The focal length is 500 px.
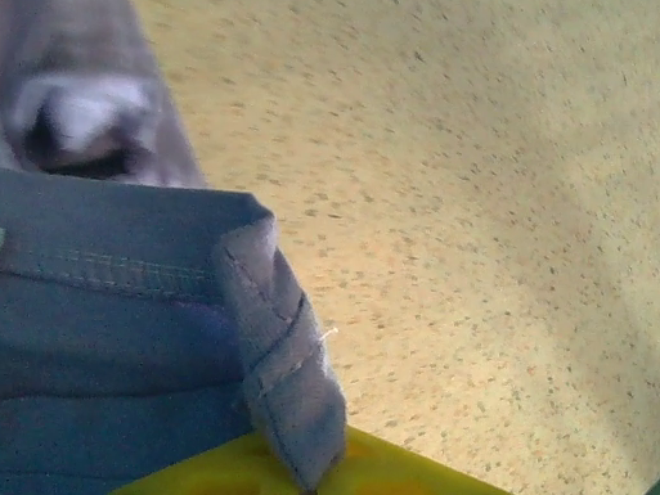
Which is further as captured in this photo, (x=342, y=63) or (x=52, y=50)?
(x=342, y=63)

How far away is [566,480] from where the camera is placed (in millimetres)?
277

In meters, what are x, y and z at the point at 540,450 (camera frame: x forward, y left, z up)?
(0.271, -0.114, -0.110)

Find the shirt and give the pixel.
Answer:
(283, 369)

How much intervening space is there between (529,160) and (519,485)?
0.180 m

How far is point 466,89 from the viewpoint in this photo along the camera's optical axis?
281mm

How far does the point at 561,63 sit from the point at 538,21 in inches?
1.20

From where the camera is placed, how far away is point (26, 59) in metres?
0.159

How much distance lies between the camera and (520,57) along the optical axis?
1.014 ft

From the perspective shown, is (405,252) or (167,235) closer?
(167,235)

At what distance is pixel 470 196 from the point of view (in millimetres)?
270

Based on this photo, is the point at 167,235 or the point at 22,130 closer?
the point at 167,235

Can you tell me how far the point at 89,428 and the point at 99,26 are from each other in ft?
0.456

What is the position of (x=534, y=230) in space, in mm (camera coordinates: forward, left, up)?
(293, -117, 9)

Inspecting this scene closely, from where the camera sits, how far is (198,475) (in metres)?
0.069

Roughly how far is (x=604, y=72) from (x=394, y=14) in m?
0.179

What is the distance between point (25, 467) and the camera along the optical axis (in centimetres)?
11.2

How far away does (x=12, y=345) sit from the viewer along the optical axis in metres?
0.106
